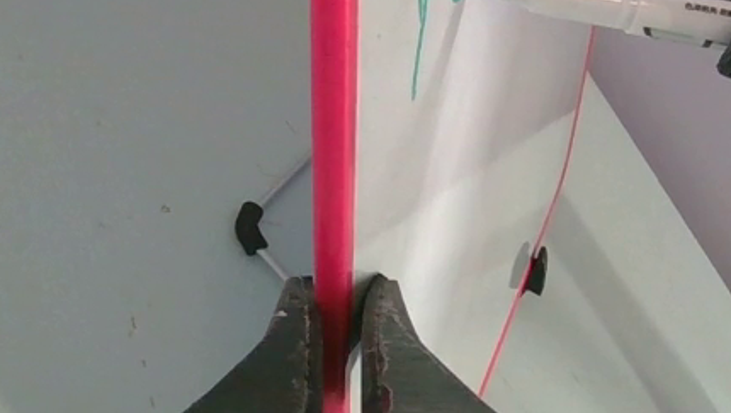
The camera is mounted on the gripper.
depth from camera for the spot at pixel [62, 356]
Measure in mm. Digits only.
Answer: 262
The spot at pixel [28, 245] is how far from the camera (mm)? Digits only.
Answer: 271
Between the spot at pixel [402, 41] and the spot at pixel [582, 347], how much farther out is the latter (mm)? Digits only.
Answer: 387
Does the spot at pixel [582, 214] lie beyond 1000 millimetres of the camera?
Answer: no
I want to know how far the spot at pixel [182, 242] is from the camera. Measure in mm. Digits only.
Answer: 320
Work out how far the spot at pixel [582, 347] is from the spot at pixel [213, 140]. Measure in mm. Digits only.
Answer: 310
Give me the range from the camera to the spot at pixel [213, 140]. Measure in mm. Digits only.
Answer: 359
